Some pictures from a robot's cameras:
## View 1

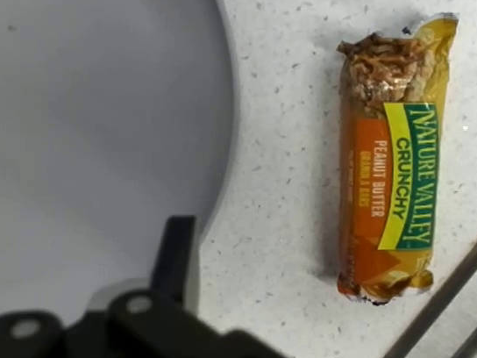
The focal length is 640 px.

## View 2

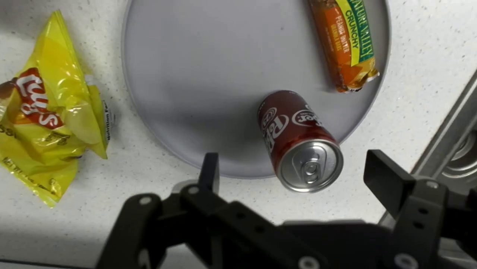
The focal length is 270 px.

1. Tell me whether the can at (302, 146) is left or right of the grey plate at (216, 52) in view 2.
right
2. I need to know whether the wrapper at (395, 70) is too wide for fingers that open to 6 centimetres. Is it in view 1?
No
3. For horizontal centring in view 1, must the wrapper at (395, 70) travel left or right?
left
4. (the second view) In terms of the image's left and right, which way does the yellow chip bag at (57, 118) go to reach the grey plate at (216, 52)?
right
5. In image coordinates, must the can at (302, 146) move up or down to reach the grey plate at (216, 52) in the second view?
up
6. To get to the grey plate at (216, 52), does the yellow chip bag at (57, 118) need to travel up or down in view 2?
up
